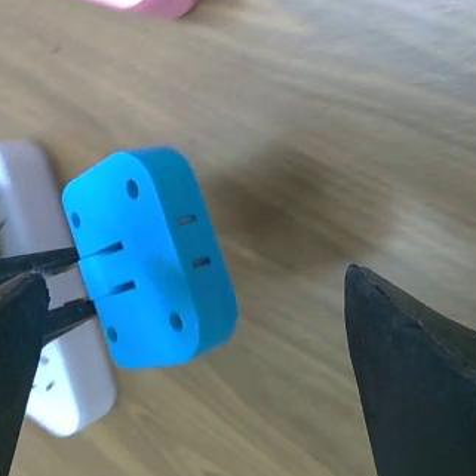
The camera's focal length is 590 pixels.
After turning the image 90 degrees clockwise, is the white power strip below or above the blue plug? above
First claim: the white power strip is closer to the camera than the blue plug. Second claim: the blue plug is closer to the camera than the white power strip. Which should be rejected, the second claim or the first claim? the first claim
To guard the white power strip against a sideways collision with the blue plug, on which side of the white power strip should a bumper go, right or left? right
